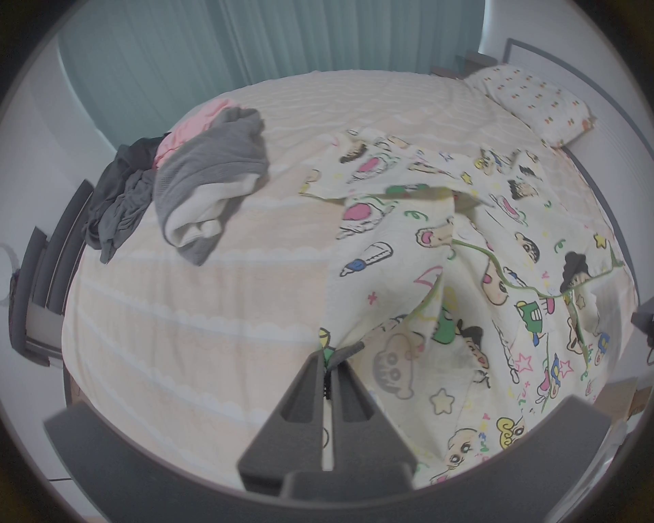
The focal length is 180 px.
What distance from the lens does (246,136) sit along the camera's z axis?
215 mm

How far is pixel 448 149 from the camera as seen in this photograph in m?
0.232

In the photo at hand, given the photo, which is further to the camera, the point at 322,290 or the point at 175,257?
the point at 175,257

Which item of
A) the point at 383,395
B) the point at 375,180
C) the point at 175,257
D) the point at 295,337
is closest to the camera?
the point at 383,395

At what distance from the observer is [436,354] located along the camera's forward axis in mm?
117

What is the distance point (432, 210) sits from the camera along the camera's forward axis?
0.134 meters

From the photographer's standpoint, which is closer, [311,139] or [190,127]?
[311,139]

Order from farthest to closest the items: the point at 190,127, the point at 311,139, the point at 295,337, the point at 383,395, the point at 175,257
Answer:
the point at 190,127 → the point at 311,139 → the point at 175,257 → the point at 295,337 → the point at 383,395

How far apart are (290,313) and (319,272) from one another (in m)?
0.046

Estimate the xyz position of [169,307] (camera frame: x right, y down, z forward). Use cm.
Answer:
(-18.8, 5.6, 16.5)

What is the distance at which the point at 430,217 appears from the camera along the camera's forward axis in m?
0.134

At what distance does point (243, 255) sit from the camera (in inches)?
7.25

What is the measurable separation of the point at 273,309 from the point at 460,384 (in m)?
0.172

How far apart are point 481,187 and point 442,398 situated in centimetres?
27.1

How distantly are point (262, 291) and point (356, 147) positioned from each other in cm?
22.5

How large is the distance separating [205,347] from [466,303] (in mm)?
248

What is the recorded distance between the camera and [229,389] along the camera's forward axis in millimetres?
124

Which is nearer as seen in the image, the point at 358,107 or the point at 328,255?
the point at 328,255

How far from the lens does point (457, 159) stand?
20.8 centimetres

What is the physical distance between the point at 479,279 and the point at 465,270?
0.017 meters

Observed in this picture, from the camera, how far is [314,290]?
15.7 cm

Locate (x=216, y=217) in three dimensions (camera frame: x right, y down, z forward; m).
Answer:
(-0.136, -0.054, 0.194)

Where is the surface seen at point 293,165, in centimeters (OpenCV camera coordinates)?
(-5.0, -14.4, 24.3)
